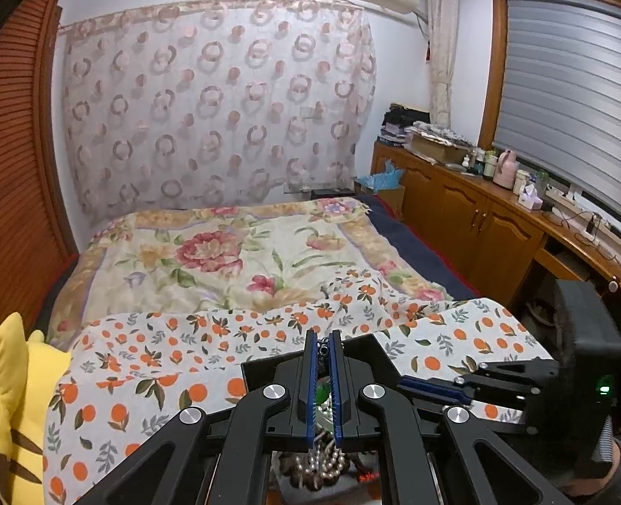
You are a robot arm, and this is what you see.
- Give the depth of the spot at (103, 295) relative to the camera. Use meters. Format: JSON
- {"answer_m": 0.641}
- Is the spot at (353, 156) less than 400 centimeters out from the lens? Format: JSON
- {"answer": true}
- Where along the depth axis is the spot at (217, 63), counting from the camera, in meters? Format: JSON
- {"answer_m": 1.397}
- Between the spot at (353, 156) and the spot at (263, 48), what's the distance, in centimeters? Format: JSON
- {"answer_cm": 111.9}
